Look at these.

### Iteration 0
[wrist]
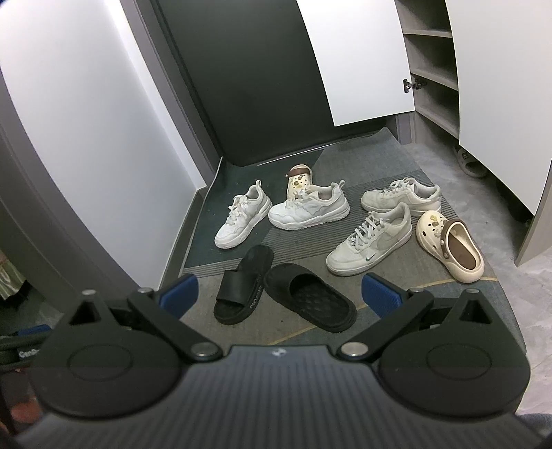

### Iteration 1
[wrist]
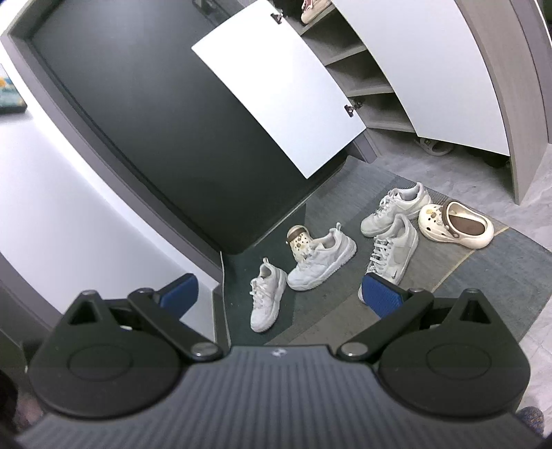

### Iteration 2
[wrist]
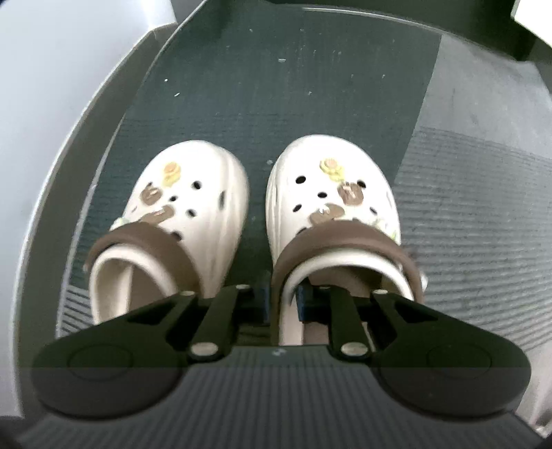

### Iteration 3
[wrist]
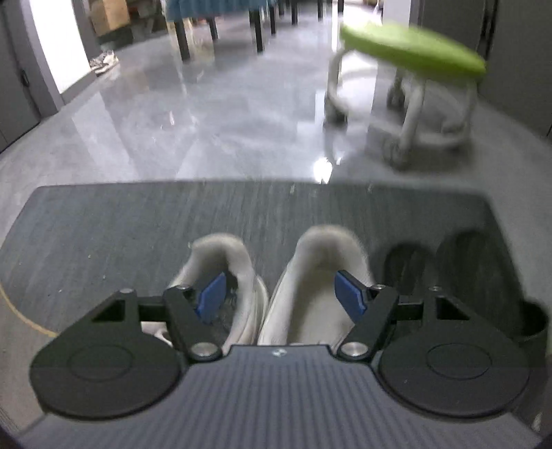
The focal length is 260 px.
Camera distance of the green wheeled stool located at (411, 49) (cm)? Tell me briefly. Roughly 23.1 centimetres from the viewpoint.
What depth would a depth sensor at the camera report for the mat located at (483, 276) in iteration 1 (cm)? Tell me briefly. It's roughly 49.4 centimetres from the lens.
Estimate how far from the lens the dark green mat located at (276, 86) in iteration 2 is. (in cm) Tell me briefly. 36.7 centimetres, roughly.
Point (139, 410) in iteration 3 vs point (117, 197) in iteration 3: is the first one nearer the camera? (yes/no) yes
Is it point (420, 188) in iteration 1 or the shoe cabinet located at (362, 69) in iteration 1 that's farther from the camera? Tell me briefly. That would be the shoe cabinet located at (362, 69) in iteration 1.
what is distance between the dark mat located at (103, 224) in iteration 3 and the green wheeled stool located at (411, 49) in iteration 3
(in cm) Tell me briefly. They're about 49.7 centimetres apart.
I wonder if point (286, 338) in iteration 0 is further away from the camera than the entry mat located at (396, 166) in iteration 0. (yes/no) no
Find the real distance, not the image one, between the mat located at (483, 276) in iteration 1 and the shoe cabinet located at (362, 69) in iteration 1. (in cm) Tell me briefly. That's roughly 100.7 centimetres.
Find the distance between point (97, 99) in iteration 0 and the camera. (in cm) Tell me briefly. The camera is 65.3 centimetres from point (97, 99) in iteration 0.
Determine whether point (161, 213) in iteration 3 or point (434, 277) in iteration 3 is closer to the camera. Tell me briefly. Point (434, 277) in iteration 3 is the nearer one.
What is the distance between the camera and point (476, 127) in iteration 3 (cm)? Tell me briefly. Estimated at 45.8 centimetres.
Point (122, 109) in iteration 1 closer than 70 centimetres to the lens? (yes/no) no
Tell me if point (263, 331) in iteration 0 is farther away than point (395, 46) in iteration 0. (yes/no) no
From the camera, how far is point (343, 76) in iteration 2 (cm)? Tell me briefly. I'd estimate 36.9 centimetres.
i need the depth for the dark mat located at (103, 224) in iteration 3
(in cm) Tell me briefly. 33.5 centimetres from the camera.
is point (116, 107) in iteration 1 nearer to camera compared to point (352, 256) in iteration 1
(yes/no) no
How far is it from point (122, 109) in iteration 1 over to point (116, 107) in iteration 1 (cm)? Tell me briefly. roughly 4.2 centimetres
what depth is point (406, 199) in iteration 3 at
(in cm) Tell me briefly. Its depth is about 32.8 centimetres.
